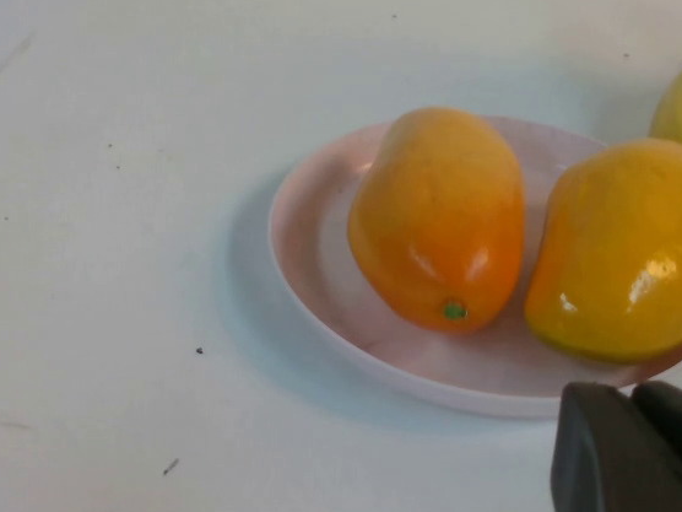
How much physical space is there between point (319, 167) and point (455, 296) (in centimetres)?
13.1

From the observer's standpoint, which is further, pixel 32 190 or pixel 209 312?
pixel 32 190

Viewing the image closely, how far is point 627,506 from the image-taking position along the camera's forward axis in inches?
2.77

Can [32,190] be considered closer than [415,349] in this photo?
No

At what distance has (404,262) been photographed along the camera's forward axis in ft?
0.84

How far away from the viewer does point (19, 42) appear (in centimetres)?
47.8

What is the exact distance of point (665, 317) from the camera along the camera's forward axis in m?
0.25

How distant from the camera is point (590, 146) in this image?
0.37 m

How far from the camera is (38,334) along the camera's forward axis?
0.29 metres

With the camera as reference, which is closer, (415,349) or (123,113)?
(415,349)

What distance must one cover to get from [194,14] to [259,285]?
11.19 inches

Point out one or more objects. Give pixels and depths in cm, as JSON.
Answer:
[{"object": "pink plate", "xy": [307, 242], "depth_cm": 33.1}]

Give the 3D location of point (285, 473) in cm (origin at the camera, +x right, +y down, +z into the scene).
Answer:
(-1.8, 7.2, 24.3)

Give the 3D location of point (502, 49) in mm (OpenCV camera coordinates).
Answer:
(106, -136, 500)

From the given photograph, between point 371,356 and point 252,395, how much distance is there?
0.05m

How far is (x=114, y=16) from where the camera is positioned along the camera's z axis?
0.52m

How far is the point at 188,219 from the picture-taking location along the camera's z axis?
346mm

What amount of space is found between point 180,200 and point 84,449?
0.14m
